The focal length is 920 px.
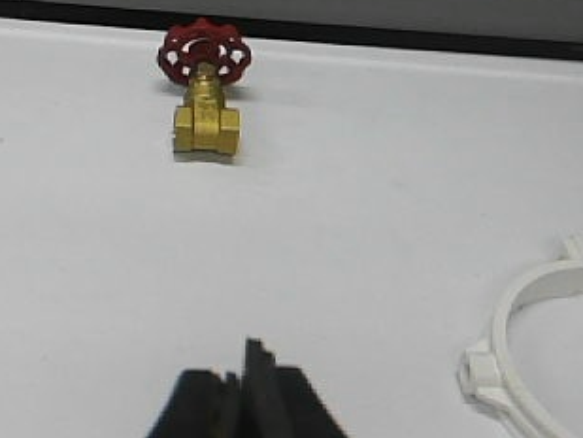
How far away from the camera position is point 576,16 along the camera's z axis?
59.9 cm

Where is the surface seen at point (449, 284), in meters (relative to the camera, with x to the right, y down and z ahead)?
(0.076, 0.032, 0.454)

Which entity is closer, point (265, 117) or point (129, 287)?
point (129, 287)

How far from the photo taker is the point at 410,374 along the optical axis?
0.409 m

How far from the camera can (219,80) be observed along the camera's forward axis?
51.2cm

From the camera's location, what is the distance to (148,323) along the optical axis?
1.326 feet

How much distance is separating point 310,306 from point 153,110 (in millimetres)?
159

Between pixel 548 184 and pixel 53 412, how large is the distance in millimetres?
301

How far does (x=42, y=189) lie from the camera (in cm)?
45.5

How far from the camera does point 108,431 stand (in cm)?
36.1

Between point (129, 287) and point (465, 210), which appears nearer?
point (129, 287)

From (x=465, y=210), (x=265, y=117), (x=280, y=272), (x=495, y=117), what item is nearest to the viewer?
(x=280, y=272)

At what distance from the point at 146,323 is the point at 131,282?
2.6 centimetres

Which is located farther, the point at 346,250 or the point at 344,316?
the point at 346,250

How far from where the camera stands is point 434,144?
533mm

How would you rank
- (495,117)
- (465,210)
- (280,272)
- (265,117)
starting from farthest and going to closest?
(495,117) → (265,117) → (465,210) → (280,272)

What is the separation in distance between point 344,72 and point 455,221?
0.136 m

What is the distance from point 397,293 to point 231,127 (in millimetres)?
123

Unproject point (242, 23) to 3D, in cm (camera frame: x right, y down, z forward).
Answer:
(-3.1, -12.4, 58.7)

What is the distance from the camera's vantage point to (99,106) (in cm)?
51.1

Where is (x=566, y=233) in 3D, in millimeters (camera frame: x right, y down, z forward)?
(144, 7, 495)

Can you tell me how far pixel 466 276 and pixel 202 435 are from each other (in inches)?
14.48

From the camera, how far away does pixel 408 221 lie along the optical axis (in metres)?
0.481
